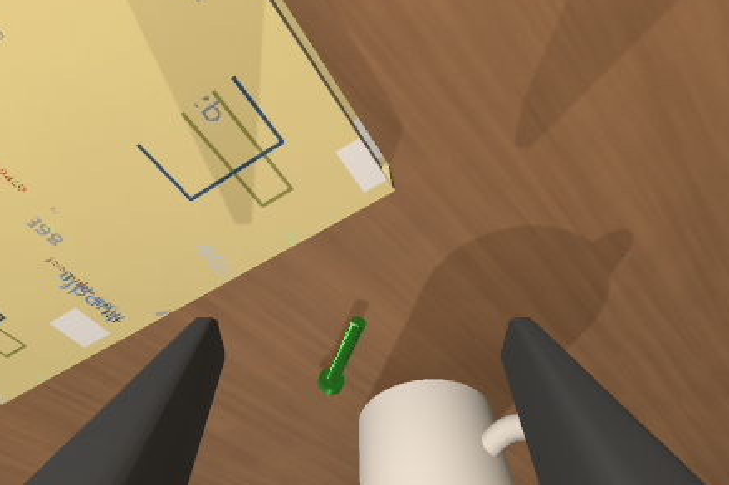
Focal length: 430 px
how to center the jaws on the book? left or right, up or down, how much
7 cm to the left and 5 cm up
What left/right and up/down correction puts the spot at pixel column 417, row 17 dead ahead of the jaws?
1 cm to the right and 7 cm up
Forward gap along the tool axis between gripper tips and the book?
3 cm
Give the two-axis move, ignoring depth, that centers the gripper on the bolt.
1 cm to the left and 7 cm down
